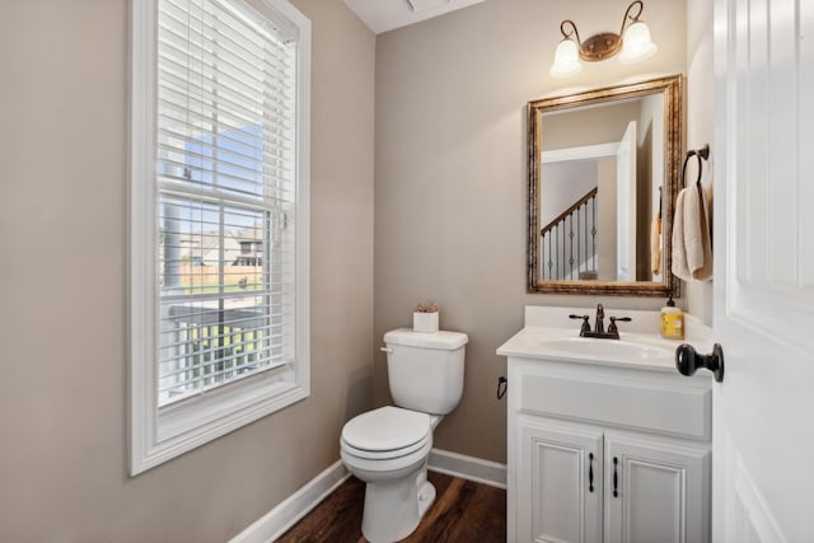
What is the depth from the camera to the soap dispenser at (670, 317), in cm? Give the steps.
Opposite edges: (672, 295), (671, 339)
Physical span parallel to the image plane ≈ 17.8 cm
Span in the image = √((672 − 671)² + (339 − 295)²) = 44 px
Focal length ≈ 400 px
Distance from the camera = focal length × physical span ÷ span in the image = 400 × 17.8 ÷ 44 = 161.8 cm
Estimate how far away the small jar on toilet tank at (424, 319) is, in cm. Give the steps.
Opposite edges: (426, 303), (426, 332)
Physical span parallel to the image plane ≈ 15.4 cm
Span in the image = 332 − 303 = 29 px
Distance from the camera = focal length × physical span ÷ span in the image = 400 × 15.4 ÷ 29 = 212.4 cm
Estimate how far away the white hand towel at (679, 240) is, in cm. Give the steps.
Opposite edges: (681, 189), (685, 280)
Physical span parallel to the image plane ≈ 33.2 cm
Span in the image = √((685 − 681)² + (280 − 189)²) = 91 px
Distance from the camera = focal length × physical span ÷ span in the image = 400 × 33.2 ÷ 91 = 145.9 cm
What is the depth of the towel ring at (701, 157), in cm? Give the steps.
Opposite edges: (707, 143), (682, 187)
Physical span parallel to the image plane ≈ 18.1 cm
Span in the image = √((707 − 682)² + (187 − 143)²) = 51 px
Distance from the camera = focal length × physical span ÷ span in the image = 400 × 18.1 ÷ 51 = 142.0 cm
